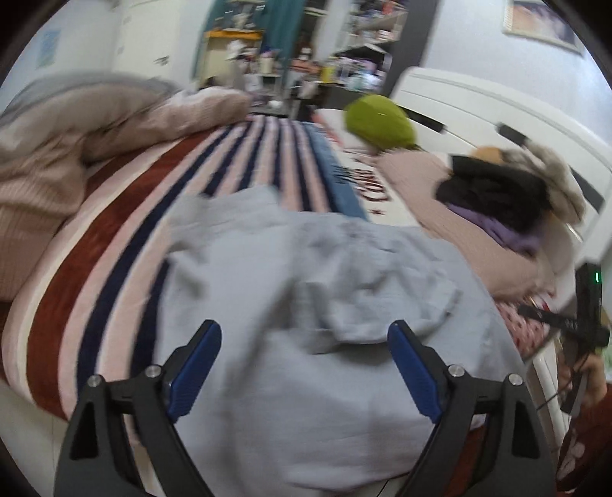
In this image, the bed stand cluttered shelves at <344, 69> is behind the pale blue garment at <306, 290> by roughly 59.5 inches.
In this image, the spot at <305, 96> is behind the white headboard at <477, 111> by roughly 35.5 inches.
In this image, the striped blanket at <244, 164> is behind the spot at <425, 319> by roughly 13.9 inches.
In this image, the green cushion at <378, 122> is behind the spot at <254, 150> by roughly 4.7 inches.
From the camera's viewpoint, the farther of the spot at <382, 69> and the spot at <500, 229> is the spot at <382, 69>.
